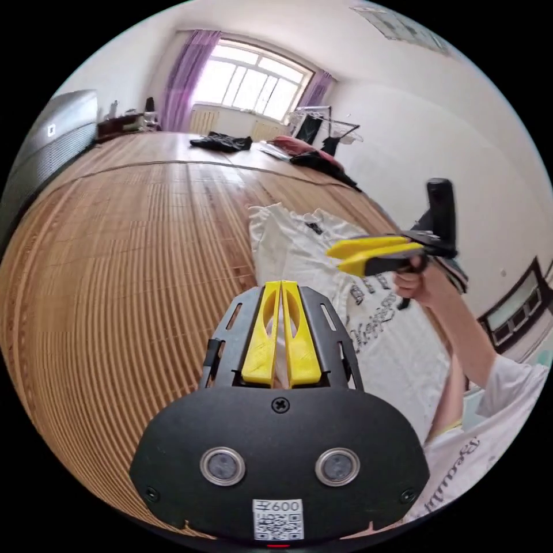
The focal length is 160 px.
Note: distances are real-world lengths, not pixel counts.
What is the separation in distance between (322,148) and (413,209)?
283.4 cm

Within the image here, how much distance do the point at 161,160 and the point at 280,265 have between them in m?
1.046

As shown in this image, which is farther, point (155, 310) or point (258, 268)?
point (258, 268)

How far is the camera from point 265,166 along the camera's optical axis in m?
1.112

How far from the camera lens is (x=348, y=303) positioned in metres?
0.542

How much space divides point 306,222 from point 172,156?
1.007 meters

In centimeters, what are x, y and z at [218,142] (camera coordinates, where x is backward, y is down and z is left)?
(-105.1, -123.1, 53.0)

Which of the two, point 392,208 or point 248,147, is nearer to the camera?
point 248,147

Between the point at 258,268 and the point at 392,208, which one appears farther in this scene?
the point at 392,208

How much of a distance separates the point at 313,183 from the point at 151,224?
131.2cm

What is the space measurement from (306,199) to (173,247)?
2.831 ft

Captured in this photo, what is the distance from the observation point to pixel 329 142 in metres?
3.227

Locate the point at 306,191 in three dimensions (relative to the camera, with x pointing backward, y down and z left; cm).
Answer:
(-106.9, -66.6, -20.2)

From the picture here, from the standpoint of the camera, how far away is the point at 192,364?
0.905ft

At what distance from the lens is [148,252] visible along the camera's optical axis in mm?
367

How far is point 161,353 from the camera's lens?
0.260 metres

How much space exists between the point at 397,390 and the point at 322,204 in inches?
44.07

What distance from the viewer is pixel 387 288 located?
73.3 centimetres

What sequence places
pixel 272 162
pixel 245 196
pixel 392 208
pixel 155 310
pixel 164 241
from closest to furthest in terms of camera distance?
pixel 155 310
pixel 164 241
pixel 245 196
pixel 272 162
pixel 392 208

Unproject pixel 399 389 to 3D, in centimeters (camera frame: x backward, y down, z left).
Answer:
(-39.8, 37.1, -42.2)

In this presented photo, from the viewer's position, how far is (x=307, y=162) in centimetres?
151.8

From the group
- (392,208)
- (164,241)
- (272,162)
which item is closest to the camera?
(164,241)

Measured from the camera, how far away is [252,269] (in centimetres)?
47.7
